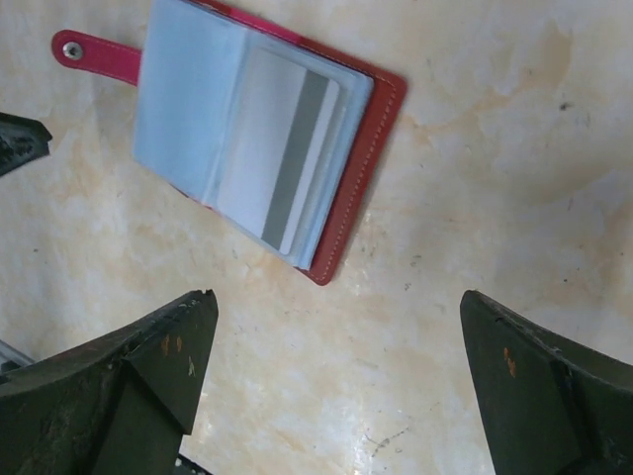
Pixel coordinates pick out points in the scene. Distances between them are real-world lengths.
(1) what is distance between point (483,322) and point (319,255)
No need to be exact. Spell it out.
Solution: Ten centimetres
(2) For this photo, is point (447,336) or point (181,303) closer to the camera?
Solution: Point (181,303)
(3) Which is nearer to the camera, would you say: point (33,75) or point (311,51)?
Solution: Point (311,51)
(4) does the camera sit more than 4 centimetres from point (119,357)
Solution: Yep
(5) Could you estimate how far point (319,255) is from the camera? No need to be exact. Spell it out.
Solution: Twenty-one centimetres
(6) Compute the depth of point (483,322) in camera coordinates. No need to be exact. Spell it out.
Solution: Twelve centimetres
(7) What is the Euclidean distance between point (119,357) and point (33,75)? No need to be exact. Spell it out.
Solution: Thirty-five centimetres
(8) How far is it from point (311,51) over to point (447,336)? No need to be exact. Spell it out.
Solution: Fourteen centimetres
